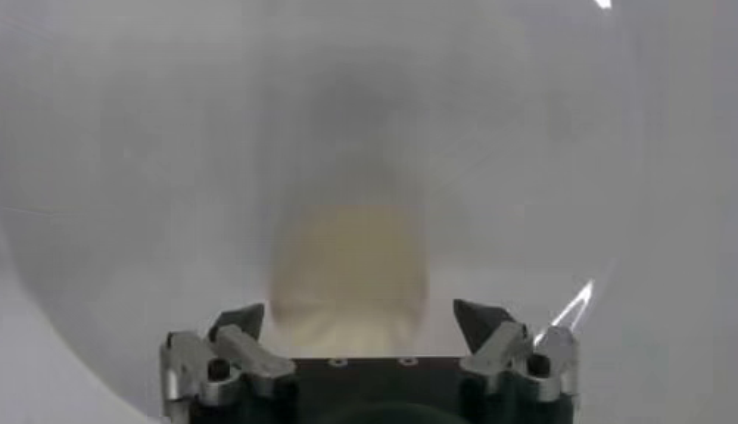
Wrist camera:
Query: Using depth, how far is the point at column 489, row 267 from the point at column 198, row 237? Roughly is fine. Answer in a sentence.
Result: The point at column 489, row 267 and the point at column 198, row 237 sit about 6 inches from each other.
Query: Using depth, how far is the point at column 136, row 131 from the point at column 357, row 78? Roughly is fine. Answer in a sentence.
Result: The point at column 136, row 131 and the point at column 357, row 78 sit about 4 inches from each other.
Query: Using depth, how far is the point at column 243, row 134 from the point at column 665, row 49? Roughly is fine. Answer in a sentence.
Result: The point at column 243, row 134 and the point at column 665, row 49 sit about 10 inches from each other.
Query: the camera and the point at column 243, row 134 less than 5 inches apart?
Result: No.
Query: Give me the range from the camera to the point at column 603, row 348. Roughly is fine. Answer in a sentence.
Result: In this image, the depth of the point at column 603, row 348 is roughly 12 inches.
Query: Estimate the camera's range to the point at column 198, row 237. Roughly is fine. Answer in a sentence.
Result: The z-distance from the camera to the point at column 198, row 237 is 9 inches.
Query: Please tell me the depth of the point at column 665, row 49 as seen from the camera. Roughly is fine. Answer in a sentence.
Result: Seen from the camera, the point at column 665, row 49 lies at a depth of 12 inches.
